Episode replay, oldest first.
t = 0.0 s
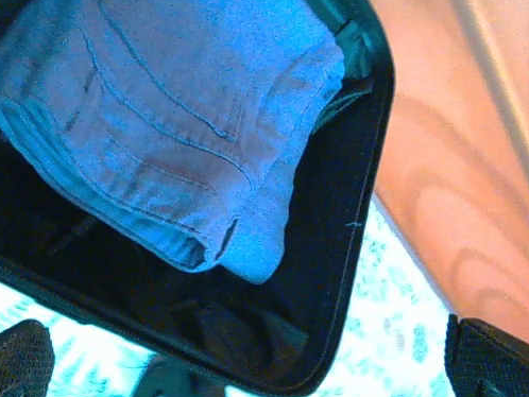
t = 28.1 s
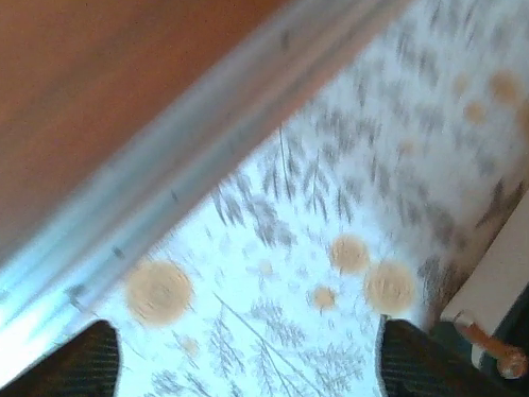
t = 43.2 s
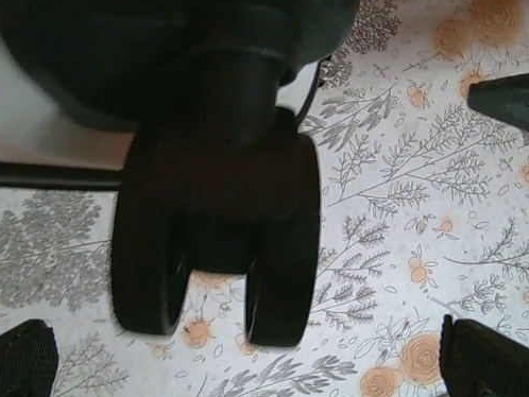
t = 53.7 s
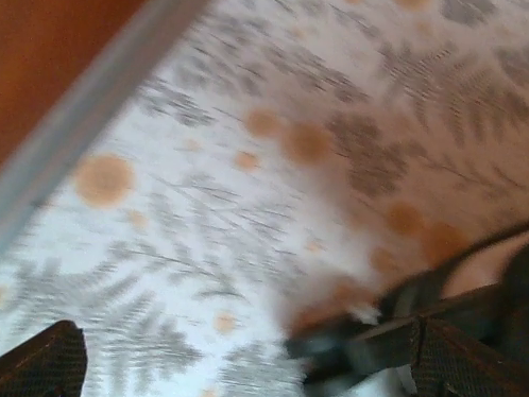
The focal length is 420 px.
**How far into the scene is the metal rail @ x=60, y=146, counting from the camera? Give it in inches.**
13.5in

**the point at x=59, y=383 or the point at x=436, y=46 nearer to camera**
the point at x=59, y=383

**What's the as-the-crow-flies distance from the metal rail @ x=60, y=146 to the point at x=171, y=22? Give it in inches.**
6.0in

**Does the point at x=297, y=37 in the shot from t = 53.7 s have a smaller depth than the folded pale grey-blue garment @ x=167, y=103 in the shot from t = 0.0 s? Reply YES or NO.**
NO

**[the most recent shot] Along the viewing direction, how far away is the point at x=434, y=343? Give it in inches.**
3.4in

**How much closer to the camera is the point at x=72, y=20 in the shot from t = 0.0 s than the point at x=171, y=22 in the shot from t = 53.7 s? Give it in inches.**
6.5in

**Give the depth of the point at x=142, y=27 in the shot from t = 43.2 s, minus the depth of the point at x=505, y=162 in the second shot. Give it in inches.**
-10.6in

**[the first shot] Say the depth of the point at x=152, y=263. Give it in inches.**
10.8in

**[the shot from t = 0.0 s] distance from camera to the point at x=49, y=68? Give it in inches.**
7.8in

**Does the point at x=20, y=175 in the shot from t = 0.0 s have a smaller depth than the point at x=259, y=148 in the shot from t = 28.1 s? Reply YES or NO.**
YES

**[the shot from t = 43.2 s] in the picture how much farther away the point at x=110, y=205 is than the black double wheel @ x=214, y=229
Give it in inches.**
7.2in

